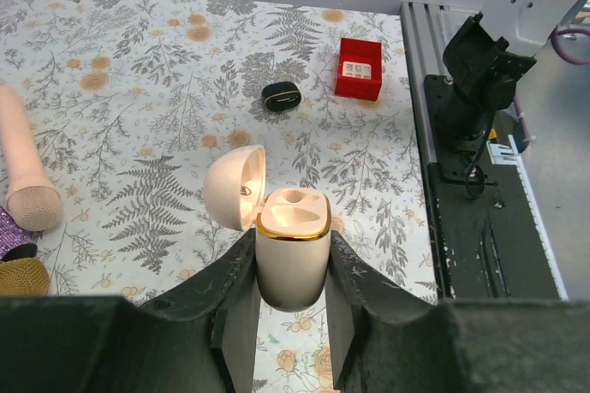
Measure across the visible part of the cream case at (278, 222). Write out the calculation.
Actual size ≈ 5.0 cm
Edges: (232, 150), (321, 289)
Apparent size = √((321 - 232)² + (289 - 150)²) = 165 px
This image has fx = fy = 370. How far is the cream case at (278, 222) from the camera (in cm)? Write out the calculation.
Depth = focal length × actual size / apparent size = 370 × 5.0 / 165 = 11.2 cm
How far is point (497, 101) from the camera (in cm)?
42.8
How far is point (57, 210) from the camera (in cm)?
39.6
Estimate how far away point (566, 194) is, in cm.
47.2
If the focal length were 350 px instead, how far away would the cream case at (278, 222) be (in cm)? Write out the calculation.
Depth = focal length × actual size / apparent size = 350 × 5.0 / 165 = 10.6 cm
